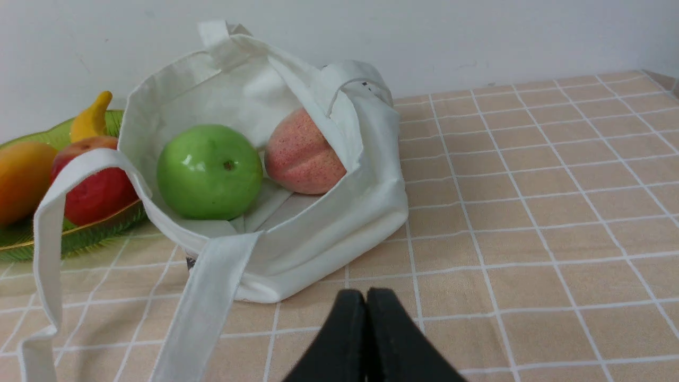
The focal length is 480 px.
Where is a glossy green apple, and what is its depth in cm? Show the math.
Pixel: (208, 161)
Endpoints: (157, 172), (262, 172)
Apparent size = 262 - 157 = 105 px
Real size: about 8.0 cm
Distance from the camera = focal length * real size / apparent size = 480 * 8.0 / 105 = 36.6 cm
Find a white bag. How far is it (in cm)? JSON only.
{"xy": [236, 85], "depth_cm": 44.2}
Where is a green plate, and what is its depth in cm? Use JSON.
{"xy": [83, 237], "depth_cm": 39.3}
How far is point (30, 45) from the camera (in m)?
0.555
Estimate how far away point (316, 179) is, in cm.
40.3
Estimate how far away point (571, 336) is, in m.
0.291
